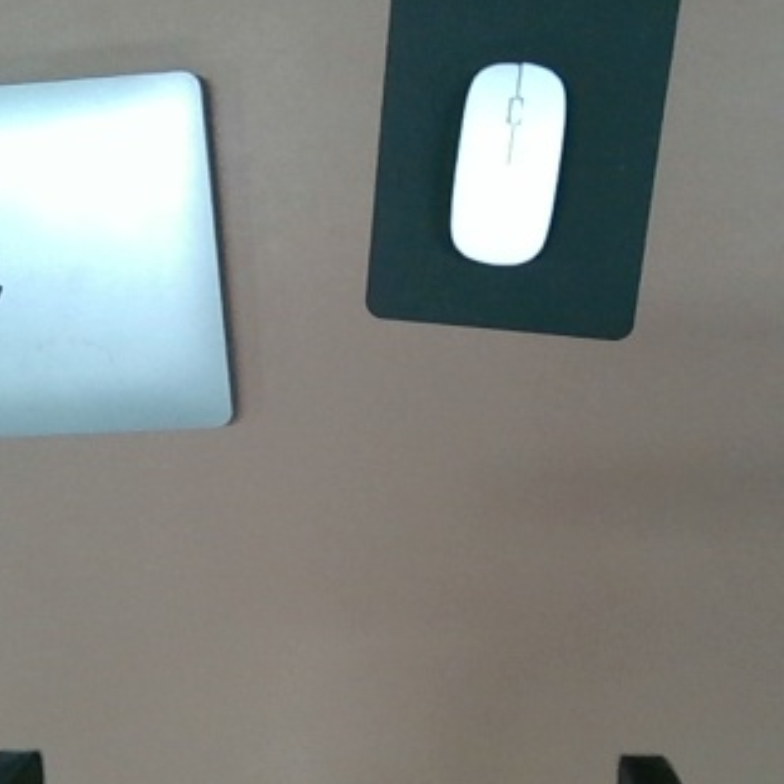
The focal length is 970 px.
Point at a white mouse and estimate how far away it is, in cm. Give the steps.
Position in the image: (514, 121)
Edge pixels: (494, 265), (521, 64)
Span in the image = sqrt((521 - 494)^2 + (265 - 64)^2) = 203 px
Physical span: about 11.3 cm
Distance from the camera = focal length * physical span / span in the image = 970 * 11.3 / 203 = 54.0 cm
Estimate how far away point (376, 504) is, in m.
0.627
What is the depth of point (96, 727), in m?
0.672
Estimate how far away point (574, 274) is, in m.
0.589
